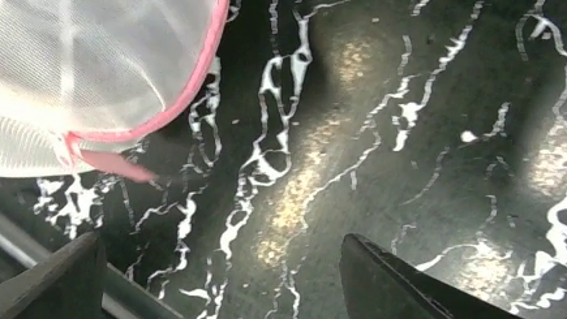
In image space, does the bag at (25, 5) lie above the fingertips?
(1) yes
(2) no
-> 1
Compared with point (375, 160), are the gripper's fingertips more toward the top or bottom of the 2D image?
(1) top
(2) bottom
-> 2
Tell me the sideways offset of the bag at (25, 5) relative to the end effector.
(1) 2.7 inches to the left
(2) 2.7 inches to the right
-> 1
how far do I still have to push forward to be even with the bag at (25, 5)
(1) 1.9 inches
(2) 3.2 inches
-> 2
